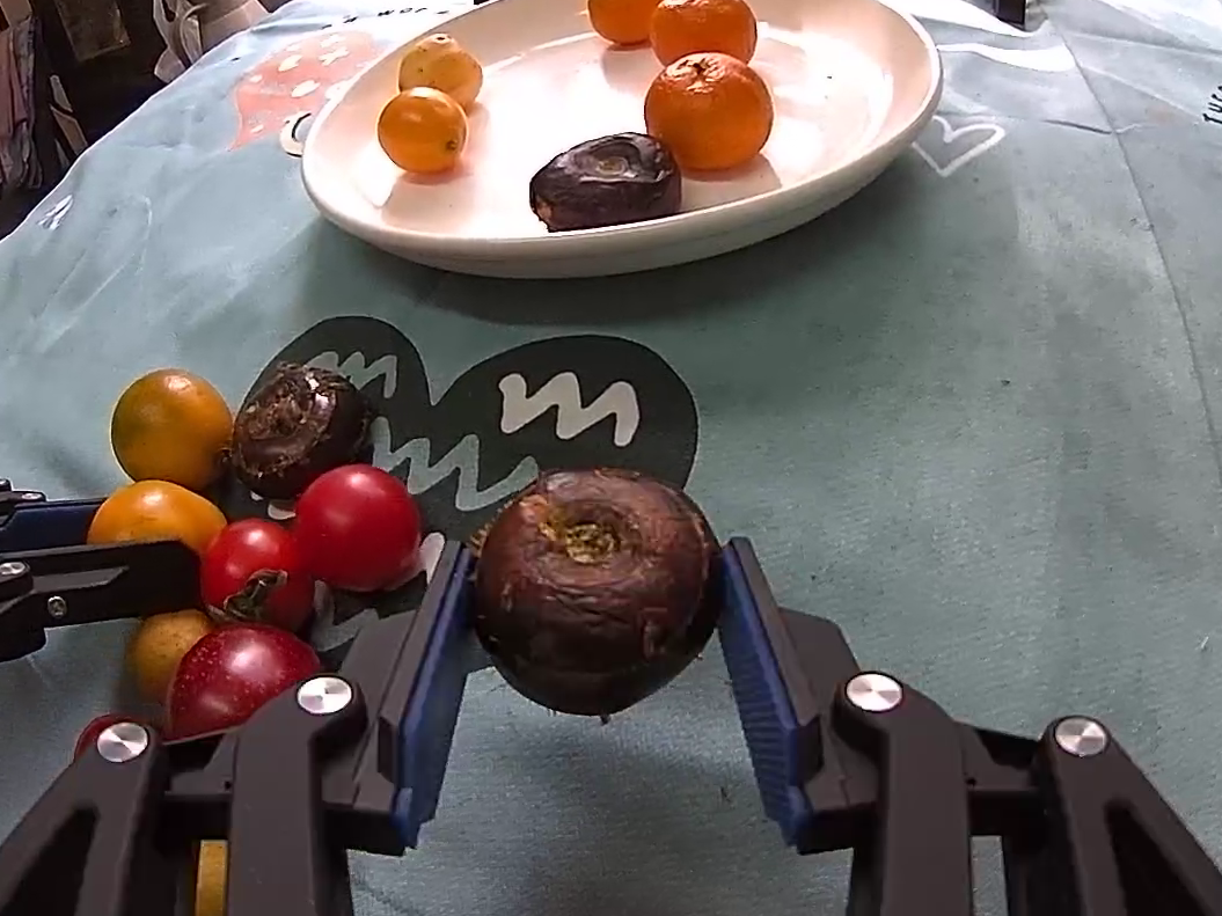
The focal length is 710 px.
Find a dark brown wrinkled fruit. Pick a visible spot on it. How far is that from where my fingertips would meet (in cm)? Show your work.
Where the fingertips would meet: pixel (609, 576), depth ≈ 12.9 cm
Dark brown wrinkled fruit: pixel (595, 572), depth ≈ 10.5 cm
Ahead = object depth - fingertip depth = 10.5 - 12.9 = -2.4 cm
Right of the fingertips ≈ -0.2 cm
Down from the fingertips ≈ -0.8 cm
Total distance = √(ahead² + right² + down²) = √((-2.4)² + (-0.2)² + (-0.8)²) = 2.5 cm
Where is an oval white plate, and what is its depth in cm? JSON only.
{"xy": [853, 75], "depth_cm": 26.8}
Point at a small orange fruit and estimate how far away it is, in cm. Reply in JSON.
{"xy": [704, 107], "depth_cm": 21.9}
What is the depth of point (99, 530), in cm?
14.9
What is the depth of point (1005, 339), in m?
0.172
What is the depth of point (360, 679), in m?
0.085
